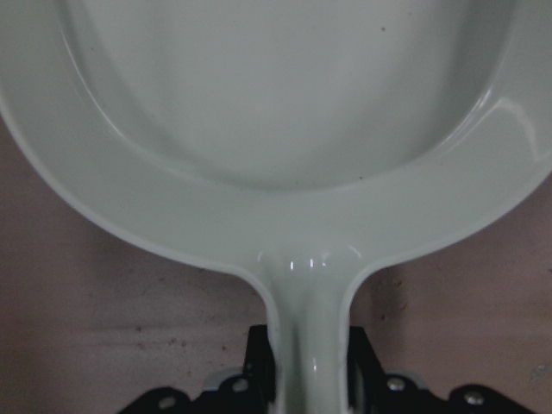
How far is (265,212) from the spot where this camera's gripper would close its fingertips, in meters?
0.061

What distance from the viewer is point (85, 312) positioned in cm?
21.8

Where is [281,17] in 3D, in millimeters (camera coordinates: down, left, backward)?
(-84, -2, -178)

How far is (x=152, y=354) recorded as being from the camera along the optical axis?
224mm

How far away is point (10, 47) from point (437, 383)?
0.260 metres

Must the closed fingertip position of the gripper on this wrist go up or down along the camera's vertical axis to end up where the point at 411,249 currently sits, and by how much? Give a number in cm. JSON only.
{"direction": "up", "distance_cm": 4.3}

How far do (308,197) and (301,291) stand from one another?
5.4 cm

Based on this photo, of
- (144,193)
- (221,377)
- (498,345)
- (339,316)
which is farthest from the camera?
(498,345)

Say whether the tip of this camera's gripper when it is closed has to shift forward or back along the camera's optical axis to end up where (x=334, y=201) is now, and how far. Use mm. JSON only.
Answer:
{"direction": "forward", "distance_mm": 24}

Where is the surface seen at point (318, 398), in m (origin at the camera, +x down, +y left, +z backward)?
(0.065, -0.014, -0.136)

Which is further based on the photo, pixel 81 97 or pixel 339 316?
pixel 81 97

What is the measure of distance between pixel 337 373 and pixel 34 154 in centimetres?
12.9

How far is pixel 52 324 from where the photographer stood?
220 millimetres

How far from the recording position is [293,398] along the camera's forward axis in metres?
0.137

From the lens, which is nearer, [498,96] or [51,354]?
[498,96]

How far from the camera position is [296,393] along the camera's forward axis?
0.451 ft

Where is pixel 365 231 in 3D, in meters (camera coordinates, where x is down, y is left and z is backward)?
(0.010, -0.035, -0.161)

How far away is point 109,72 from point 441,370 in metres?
0.231

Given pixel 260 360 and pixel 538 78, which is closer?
pixel 260 360

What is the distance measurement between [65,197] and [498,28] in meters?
0.186

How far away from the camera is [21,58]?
15.1 cm

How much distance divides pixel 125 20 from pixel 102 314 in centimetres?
15.0

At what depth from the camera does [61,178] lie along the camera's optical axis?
0.142 metres

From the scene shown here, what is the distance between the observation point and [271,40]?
18.0 cm

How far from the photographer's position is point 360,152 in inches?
7.50

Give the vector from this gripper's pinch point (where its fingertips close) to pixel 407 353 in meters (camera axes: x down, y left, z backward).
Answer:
(0.024, -0.060, -0.063)

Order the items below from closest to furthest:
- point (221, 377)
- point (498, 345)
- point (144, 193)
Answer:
point (221, 377)
point (144, 193)
point (498, 345)
